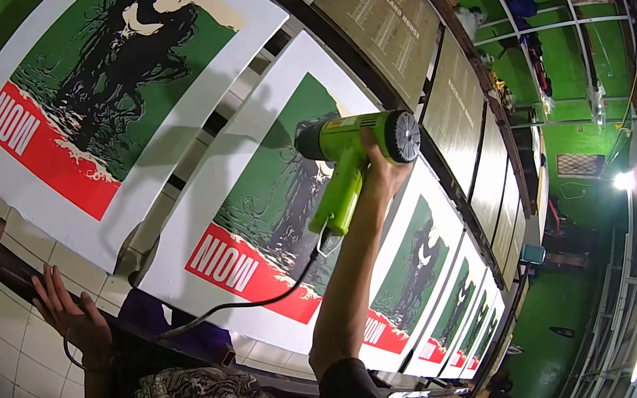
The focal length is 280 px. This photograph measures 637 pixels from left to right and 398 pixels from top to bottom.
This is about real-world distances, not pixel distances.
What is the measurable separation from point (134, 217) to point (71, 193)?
11.9 cm

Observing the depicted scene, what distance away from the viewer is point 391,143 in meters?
0.337

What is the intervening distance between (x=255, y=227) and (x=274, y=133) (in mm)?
188

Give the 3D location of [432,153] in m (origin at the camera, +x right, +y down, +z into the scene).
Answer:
(0.422, -0.164, 0.954)

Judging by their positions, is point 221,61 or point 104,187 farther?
point 221,61

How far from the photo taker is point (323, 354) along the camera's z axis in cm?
39.1

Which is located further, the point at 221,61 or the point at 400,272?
the point at 400,272

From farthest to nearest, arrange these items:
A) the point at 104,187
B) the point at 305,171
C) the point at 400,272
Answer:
1. the point at 400,272
2. the point at 305,171
3. the point at 104,187

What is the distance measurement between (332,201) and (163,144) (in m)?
0.291

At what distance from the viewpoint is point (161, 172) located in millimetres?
401

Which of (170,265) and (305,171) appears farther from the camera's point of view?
(305,171)

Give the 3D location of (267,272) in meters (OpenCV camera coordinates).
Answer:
(-0.100, 0.149, 0.537)

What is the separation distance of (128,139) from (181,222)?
0.173 metres

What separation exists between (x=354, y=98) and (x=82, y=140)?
0.590m

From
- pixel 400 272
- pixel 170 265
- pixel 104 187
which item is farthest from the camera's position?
pixel 400 272

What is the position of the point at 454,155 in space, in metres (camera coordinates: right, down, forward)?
(0.536, -0.164, 0.982)

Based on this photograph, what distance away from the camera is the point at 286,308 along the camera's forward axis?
578mm

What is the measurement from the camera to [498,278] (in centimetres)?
171.5

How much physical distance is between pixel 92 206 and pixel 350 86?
1.990 feet

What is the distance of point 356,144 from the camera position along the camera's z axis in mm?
373

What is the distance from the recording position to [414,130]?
360 millimetres

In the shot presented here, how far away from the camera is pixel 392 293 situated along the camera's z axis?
792 mm

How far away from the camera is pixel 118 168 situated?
1.174ft
